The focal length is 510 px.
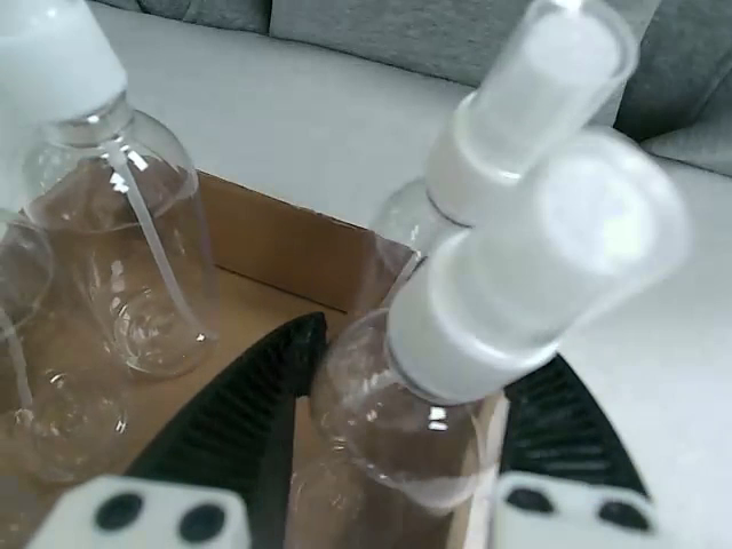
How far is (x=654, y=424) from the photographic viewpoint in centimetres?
20.7

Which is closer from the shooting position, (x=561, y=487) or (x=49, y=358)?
(x=561, y=487)

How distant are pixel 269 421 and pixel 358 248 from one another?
9.3cm

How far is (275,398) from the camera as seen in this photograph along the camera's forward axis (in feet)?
0.343

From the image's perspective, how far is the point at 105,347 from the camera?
0.189m

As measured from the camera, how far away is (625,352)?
0.225 m

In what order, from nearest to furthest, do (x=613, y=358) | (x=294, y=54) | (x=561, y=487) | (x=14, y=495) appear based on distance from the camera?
(x=561, y=487)
(x=14, y=495)
(x=613, y=358)
(x=294, y=54)

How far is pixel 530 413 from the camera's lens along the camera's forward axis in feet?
0.317

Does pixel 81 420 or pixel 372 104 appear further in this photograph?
pixel 372 104

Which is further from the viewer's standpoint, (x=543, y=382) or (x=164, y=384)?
(x=164, y=384)

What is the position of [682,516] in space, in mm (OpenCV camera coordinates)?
(111, 87, 186)

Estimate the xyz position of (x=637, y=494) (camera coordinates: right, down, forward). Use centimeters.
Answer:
(4.0, 3.3, 7.9)

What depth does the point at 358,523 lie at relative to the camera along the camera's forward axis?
166mm

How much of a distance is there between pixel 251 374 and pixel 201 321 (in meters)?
0.098

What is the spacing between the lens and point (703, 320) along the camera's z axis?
0.243 meters

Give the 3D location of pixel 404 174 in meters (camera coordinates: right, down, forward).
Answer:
(0.015, -0.053, 0.271)

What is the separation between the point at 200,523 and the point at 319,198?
0.195 meters

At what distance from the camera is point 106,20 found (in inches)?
12.31

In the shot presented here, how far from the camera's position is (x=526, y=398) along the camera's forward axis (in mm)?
101

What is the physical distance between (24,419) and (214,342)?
64 mm

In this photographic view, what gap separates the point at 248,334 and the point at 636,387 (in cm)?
16.1

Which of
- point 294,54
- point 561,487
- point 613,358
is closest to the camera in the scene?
point 561,487

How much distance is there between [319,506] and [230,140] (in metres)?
0.184
